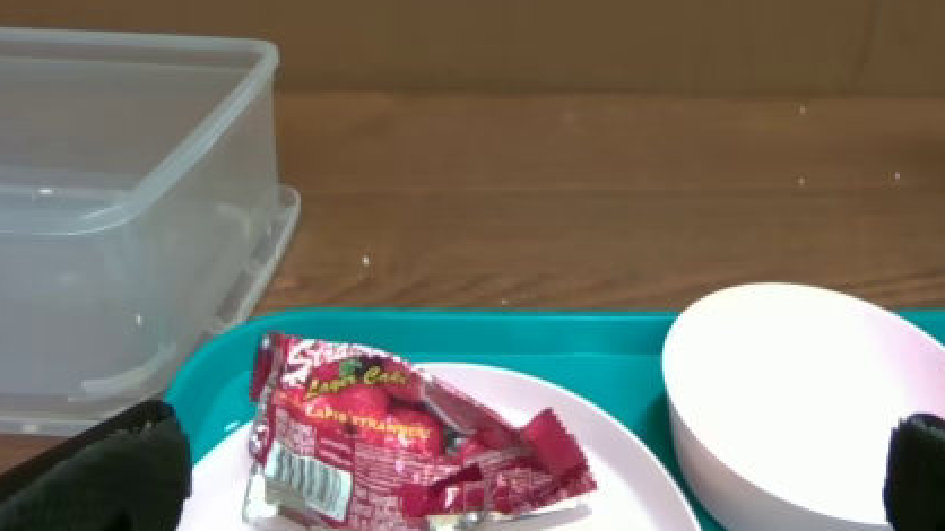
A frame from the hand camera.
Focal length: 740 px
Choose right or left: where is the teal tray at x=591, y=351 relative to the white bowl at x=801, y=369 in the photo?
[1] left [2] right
[1]
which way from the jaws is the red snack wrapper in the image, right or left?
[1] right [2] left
[2]
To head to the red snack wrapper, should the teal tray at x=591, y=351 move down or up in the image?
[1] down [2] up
[1]
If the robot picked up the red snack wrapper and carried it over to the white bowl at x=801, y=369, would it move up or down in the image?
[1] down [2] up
[2]
